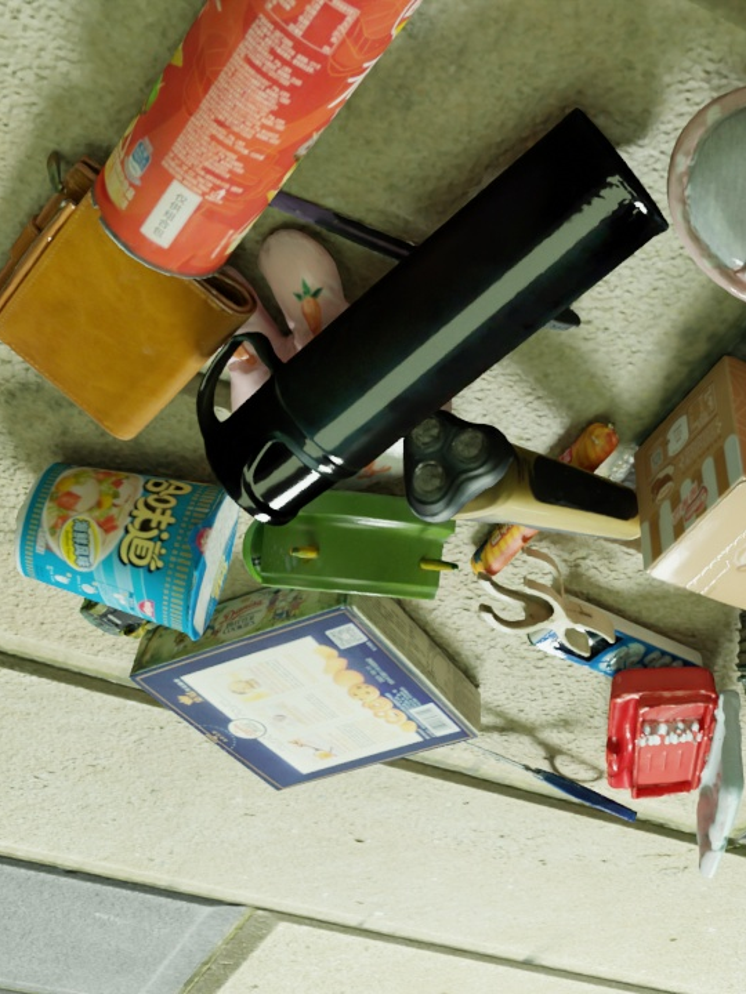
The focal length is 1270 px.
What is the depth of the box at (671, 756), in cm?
92.4
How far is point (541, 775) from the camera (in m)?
0.993
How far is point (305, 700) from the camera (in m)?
0.884
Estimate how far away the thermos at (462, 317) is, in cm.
60.2
